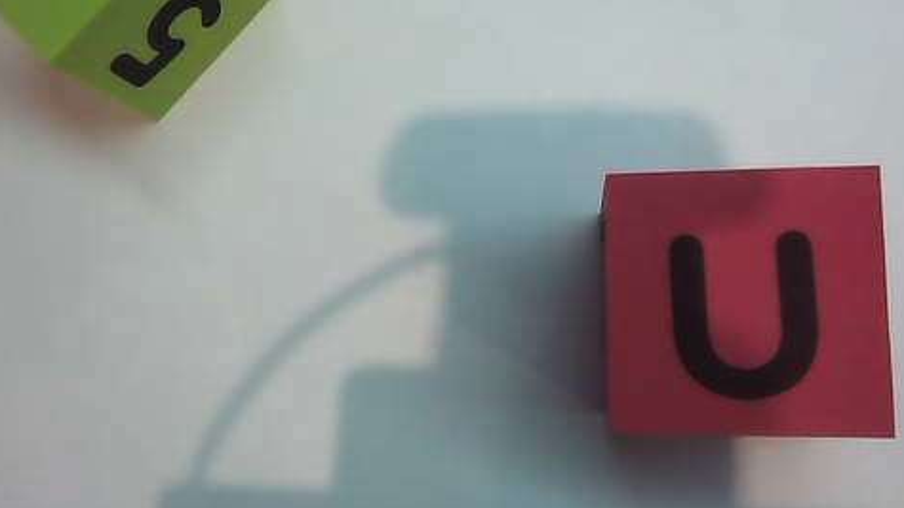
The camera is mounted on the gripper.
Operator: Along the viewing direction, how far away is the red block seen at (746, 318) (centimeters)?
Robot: I'd say 16 cm.
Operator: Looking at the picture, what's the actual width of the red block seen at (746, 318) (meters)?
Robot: Around 0.05 m, I'd say.
